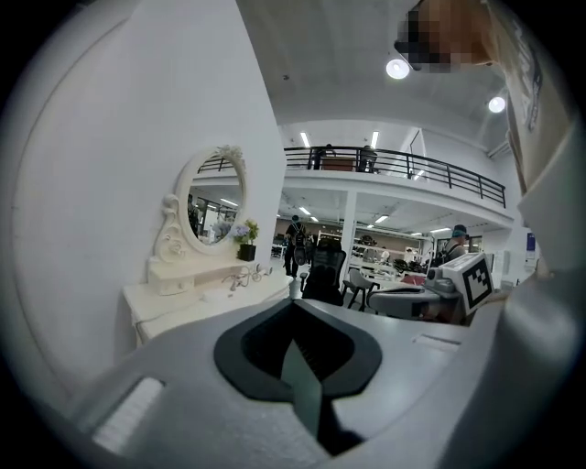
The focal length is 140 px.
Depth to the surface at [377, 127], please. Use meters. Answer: Close to 3.498 meters.
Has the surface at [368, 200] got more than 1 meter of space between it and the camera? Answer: yes
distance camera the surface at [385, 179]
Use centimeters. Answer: 275.2 centimeters, roughly.
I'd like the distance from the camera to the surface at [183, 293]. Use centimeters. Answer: 50.8 centimeters from the camera.
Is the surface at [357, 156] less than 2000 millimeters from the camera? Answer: no
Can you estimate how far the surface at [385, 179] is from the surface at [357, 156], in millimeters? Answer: ~1003 millimeters
